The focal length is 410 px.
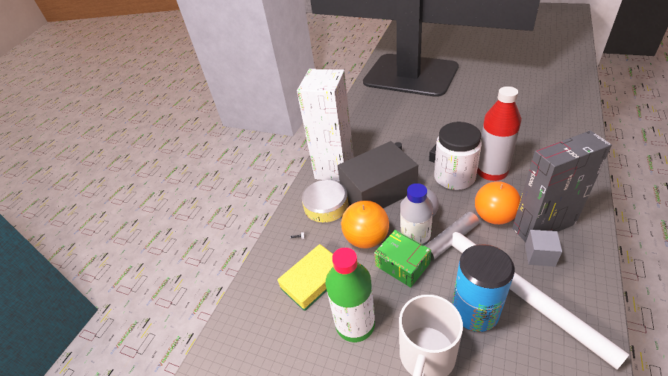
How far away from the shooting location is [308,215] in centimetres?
75.9

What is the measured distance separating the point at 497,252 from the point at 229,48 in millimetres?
1844

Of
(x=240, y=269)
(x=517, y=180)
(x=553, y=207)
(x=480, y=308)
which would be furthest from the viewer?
(x=517, y=180)

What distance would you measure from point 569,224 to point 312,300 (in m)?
0.439

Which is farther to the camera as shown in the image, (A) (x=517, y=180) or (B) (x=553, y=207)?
(A) (x=517, y=180)

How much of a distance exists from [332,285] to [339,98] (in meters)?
0.344

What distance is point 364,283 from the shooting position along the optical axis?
1.680 ft

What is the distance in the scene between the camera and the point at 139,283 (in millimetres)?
1707

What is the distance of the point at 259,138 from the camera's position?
233.5 centimetres

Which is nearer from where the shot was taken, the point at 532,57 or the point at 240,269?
the point at 240,269

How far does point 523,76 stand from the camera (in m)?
1.022

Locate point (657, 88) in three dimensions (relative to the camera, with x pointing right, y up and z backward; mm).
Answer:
(1768, 543, -2239)

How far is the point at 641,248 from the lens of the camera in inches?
61.14

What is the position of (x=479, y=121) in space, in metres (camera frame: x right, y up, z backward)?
(0.323, 0.147, -0.914)

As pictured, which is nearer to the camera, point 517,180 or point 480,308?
point 480,308

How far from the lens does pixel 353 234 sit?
2.172ft

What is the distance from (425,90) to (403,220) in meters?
0.473

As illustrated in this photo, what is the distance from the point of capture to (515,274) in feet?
1.997

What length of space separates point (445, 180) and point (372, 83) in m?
0.406

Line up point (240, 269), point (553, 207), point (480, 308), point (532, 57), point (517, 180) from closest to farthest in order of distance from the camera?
1. point (480, 308)
2. point (553, 207)
3. point (240, 269)
4. point (517, 180)
5. point (532, 57)

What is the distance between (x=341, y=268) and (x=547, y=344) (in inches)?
12.28

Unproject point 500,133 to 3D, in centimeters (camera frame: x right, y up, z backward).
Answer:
(28.6, 9.4, -70.4)

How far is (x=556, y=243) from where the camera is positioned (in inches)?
24.44
